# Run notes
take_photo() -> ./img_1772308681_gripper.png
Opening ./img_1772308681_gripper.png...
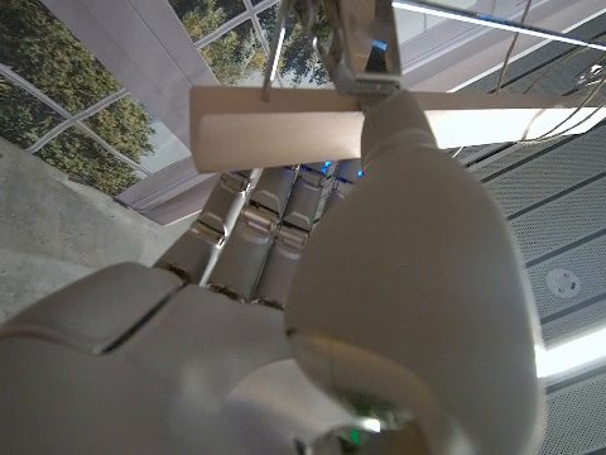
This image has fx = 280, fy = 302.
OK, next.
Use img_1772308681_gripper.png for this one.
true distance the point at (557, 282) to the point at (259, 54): 135.9 centimeters
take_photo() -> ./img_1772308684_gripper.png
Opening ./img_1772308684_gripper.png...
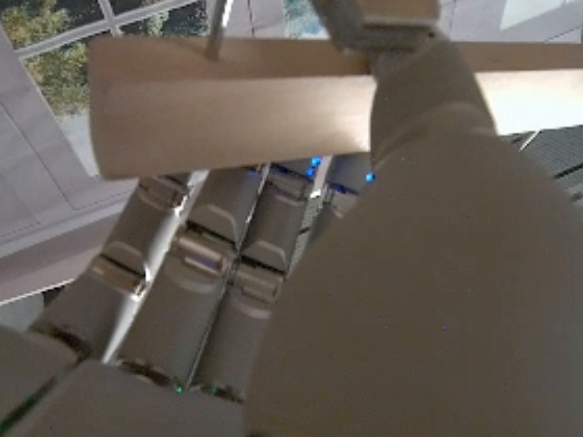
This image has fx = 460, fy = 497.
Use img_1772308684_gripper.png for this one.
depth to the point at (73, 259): 82.9 centimeters
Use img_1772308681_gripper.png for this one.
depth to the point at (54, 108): 53.2 centimeters
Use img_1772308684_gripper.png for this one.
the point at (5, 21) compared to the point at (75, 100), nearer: The point at (5, 21)
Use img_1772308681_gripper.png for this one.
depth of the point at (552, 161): 126.2 centimeters
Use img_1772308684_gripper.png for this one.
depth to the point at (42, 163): 67.7 centimeters
